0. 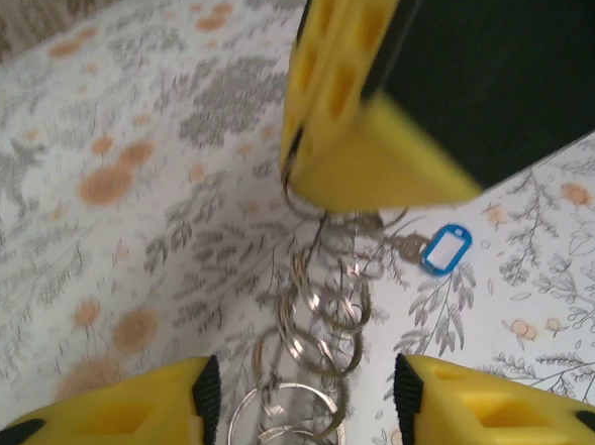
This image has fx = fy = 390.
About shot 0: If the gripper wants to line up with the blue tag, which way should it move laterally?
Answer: right
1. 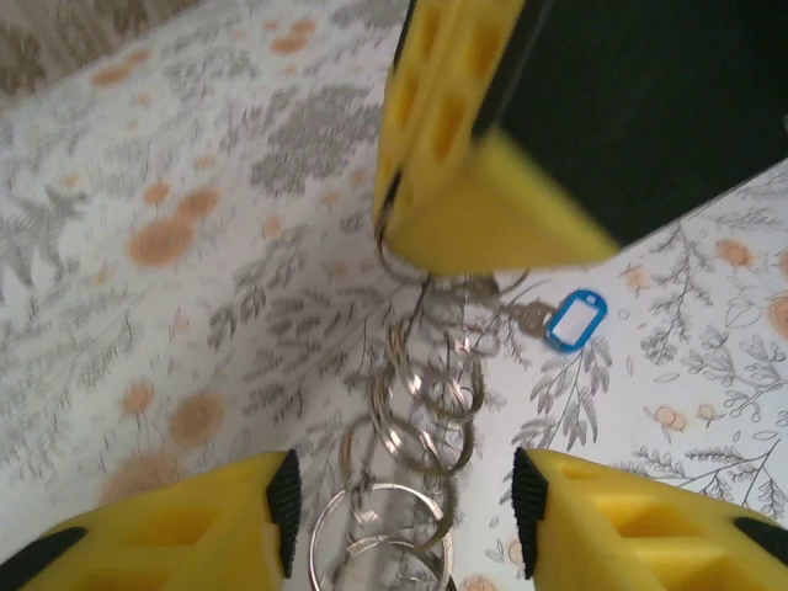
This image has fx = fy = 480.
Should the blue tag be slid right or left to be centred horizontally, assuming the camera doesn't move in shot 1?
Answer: left
